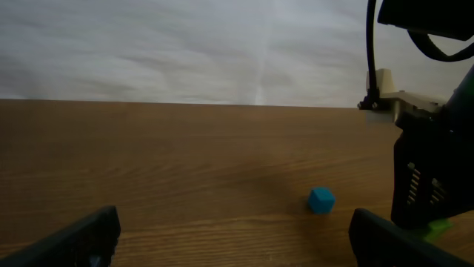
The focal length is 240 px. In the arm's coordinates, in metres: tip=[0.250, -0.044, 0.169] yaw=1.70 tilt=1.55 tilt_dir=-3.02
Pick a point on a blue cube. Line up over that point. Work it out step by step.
Blue cube: at (320, 199)
Where the gripper would land: below the picture
Offset right in the picture: about 0.135 m
Offset up in the picture: about 0.200 m
Picture right, in the arm's axes = (cos(yaw), sin(yaw)) = (cos(1.70), sin(1.70)) = (-0.129, 0.992)
Picture up, in the arm's axes = (-sin(yaw), cos(yaw)) = (-0.992, -0.129)
Move = offset right * picture right + offset up * picture up = 0.135 * (-0.129, 0.992) + 0.200 * (-0.992, -0.129) = (-0.216, 0.108) m
New position = tip + move = (0.250, -0.044) + (-0.216, 0.108) = (0.034, 0.064) m
Distance to move = sqrt((-0.216)^2 + 0.108^2) = 0.241 m
Lined up already (within 0.02 m)? 0.241 >= 0.02, so no
